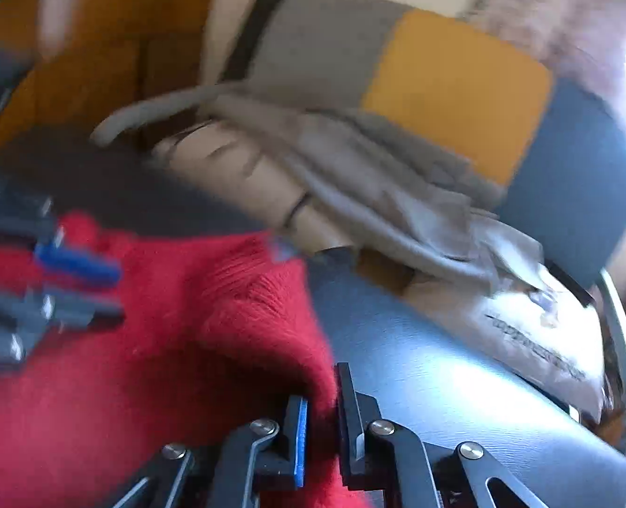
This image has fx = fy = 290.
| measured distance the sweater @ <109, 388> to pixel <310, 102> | 74 cm |
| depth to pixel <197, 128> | 58 cm |
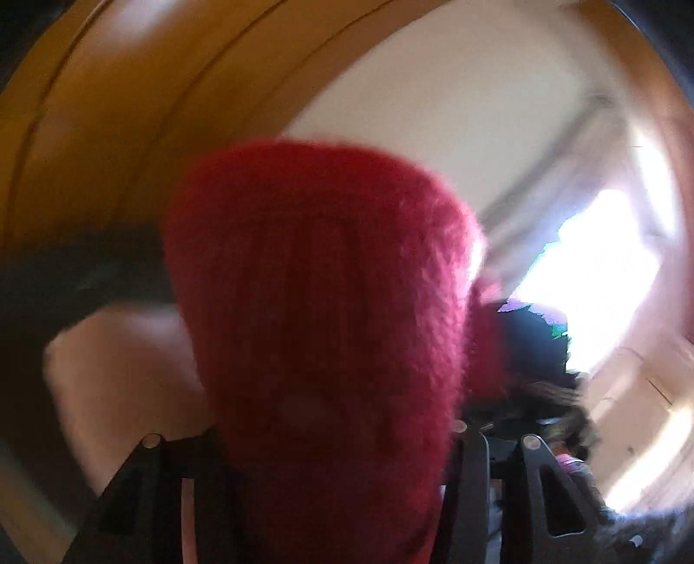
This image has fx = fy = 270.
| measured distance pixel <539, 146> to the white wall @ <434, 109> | 67 cm |
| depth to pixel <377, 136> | 106 cm |
